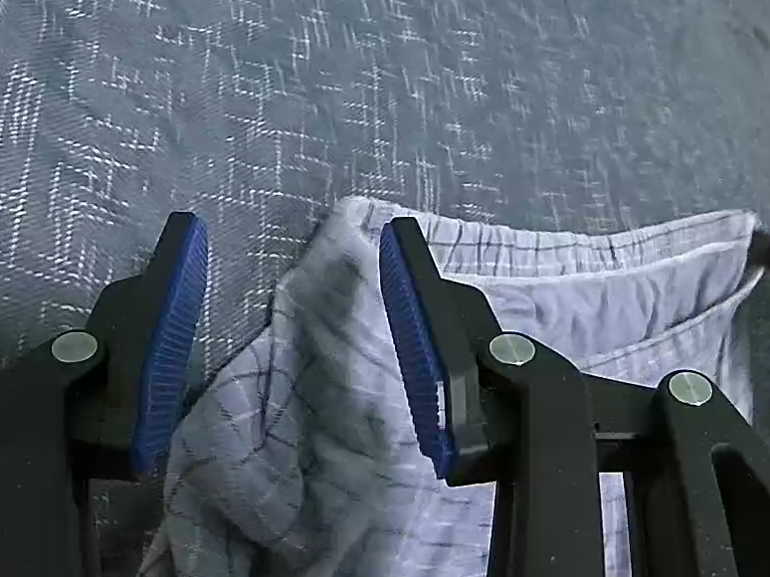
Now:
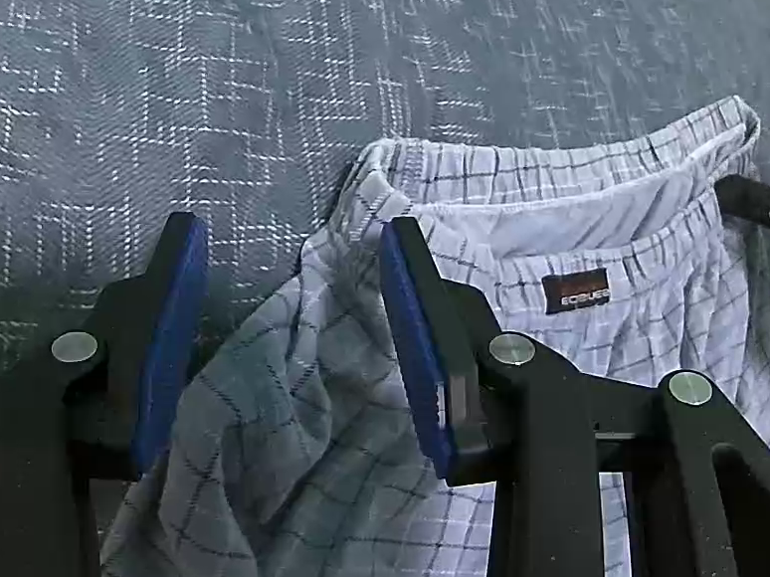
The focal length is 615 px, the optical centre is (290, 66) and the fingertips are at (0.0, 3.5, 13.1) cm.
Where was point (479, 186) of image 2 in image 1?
[489, 255]
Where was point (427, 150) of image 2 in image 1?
[449, 224]
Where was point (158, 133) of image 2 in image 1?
[240, 195]
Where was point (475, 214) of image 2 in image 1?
[489, 280]
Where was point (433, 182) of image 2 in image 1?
[450, 247]
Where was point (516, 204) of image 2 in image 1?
[523, 274]
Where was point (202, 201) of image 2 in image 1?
[272, 255]
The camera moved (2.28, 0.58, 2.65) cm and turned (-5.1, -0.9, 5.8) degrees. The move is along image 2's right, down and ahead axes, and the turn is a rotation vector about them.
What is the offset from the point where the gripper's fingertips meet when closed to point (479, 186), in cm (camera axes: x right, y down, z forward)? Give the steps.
Same point in image 1: (489, 255)
Lens distortion: too large to triangulate
Estimated depth ≈ 17.2 cm
Right of the camera ≈ 5.5 cm
Down from the camera ≈ 3.5 cm
Offset = (right, down, depth) − fingertips = (5.5, 3.5, 17.2) − (0.0, 3.5, 13.1) = (5.5, 0.0, 4.1) cm
Would closing now pinch that exact spot? no
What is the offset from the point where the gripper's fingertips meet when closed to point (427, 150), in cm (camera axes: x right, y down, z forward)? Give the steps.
Same point in image 1: (449, 224)
Lens distortion: too large to triangulate
Estimated depth ≈ 17.1 cm
Right of the camera = (x − centre x) × depth / focal length = (427 − 290) × 17.1 / 615 = 3.8 cm
Down from the camera = (y − centre y) × depth / focal length = (150 − 66) × 17.1 / 615 = 2.3 cm
Offset = (right, down, depth) − fingertips = (3.8, 2.3, 17.1) − (0.0, 3.5, 13.1) = (3.8, -1.2, 4.0) cm
Would closing now pinch that exact spot? no
